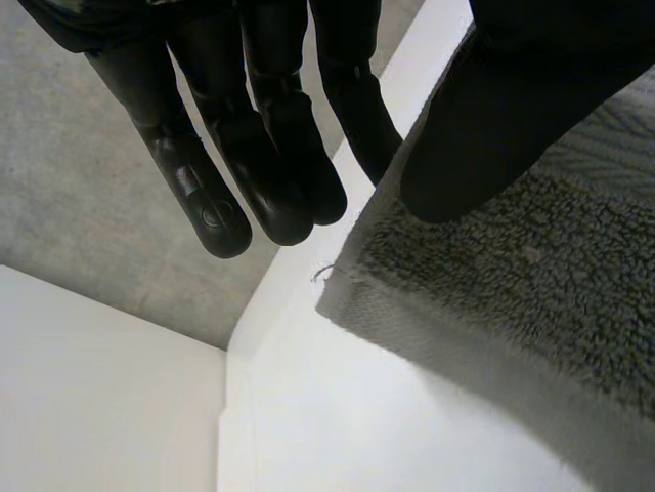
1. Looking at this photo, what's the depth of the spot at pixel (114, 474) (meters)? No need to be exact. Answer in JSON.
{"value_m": 0.35}
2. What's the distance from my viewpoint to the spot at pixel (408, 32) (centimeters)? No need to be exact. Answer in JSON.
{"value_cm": 54}
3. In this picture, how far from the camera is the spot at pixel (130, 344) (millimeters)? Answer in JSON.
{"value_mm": 514}
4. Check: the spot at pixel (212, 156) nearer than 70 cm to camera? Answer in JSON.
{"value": true}
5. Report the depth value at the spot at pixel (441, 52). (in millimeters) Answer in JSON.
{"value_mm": 390}
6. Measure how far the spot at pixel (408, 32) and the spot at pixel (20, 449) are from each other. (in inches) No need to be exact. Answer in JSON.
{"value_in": 24}
